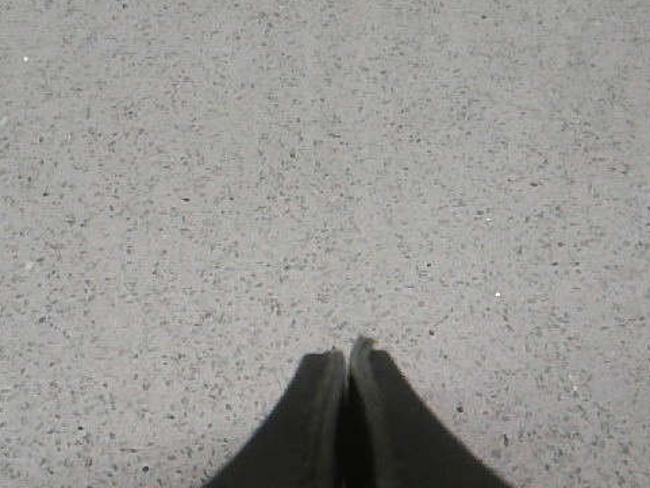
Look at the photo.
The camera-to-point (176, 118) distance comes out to 0.339 metres.
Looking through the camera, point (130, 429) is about 0.256 metres away.
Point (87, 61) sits 0.361 metres from the camera.
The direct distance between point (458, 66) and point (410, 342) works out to 0.164 metres.
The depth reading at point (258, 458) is 0.080 metres.
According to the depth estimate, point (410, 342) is 0.273 metres from the camera.
